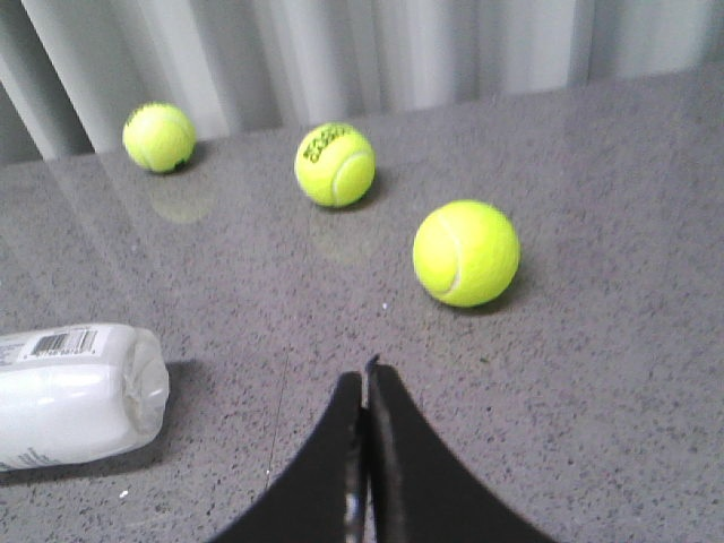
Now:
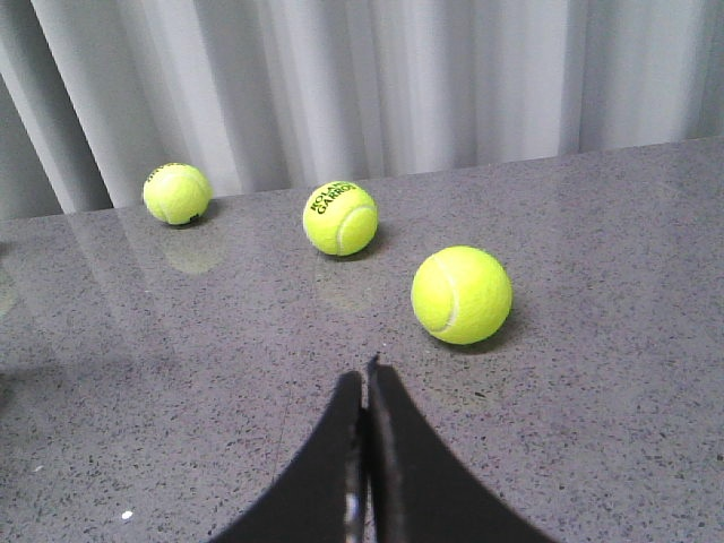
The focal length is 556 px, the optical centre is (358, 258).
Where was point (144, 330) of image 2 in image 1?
[133, 292]
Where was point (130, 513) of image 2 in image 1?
[126, 492]
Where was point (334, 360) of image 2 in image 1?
[332, 324]
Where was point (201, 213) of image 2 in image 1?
[187, 158]
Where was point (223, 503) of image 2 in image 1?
[221, 481]
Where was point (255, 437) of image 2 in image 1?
[252, 409]
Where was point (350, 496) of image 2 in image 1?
on the gripper
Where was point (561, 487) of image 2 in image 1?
[570, 461]
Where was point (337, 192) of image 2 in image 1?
[331, 138]
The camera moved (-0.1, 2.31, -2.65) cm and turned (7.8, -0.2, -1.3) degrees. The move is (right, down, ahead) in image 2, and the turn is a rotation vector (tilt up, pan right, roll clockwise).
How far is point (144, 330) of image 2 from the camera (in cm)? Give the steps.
In image 1: (133, 292)
Lens distortion: small
Without the rotation = (133, 292) rotated by (-7.8, 0.2, 1.3) degrees = (130, 364)
Shift in y = 364 - 330 = 34 px
Pixels from centre = 364 - 258 = 106 px
Depth = (focal length * move down - pixels from centre * move ahead) / shift = (556 * 2.31 - 106 * (-2.65)) / 34 = (1284.36 - (-280.9)) / 34 = 1565.26 / 34 = 46.0 cm
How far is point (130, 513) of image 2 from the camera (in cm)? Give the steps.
In image 1: (126, 492)
Lens distortion: small
Without the rotation = (126, 492) rotated by (-7.8, 0.2, 1.3) degrees = (106, 581)
Shift in y = 581 - 513 = 68 px
Pixels from centre = 581 - 258 = 323 px
Depth = (focal length * move down - pixels from centre * move ahead) / shift = (556 * 2.31 - 323 * (-2.65)) / 68 = (1284.36 - (-855.95)) / 68 = 2140.31 / 68 = 31.5 cm
